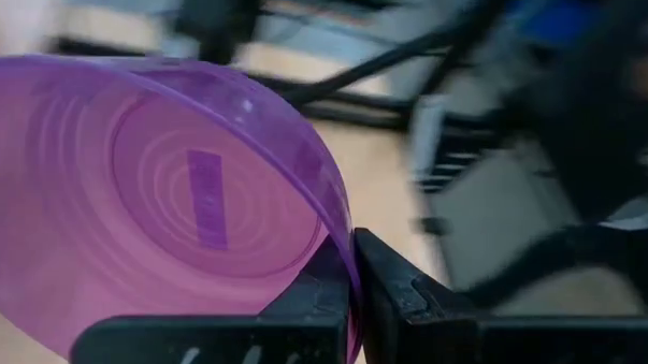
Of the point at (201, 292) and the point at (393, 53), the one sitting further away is the point at (393, 53).
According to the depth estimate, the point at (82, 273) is 5.3 in from the camera.
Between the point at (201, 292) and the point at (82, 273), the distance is 1.8 in.
